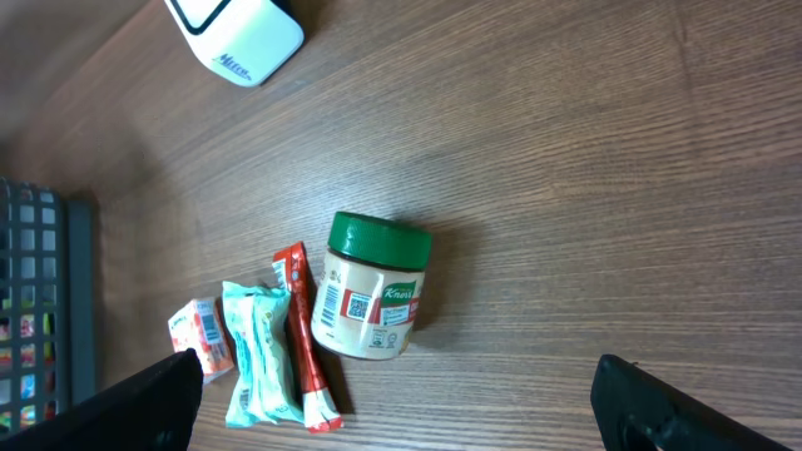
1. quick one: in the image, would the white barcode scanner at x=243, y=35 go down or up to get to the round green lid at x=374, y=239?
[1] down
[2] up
1
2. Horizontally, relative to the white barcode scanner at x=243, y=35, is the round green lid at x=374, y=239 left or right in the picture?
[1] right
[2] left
1
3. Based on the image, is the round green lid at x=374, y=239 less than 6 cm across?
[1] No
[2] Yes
2
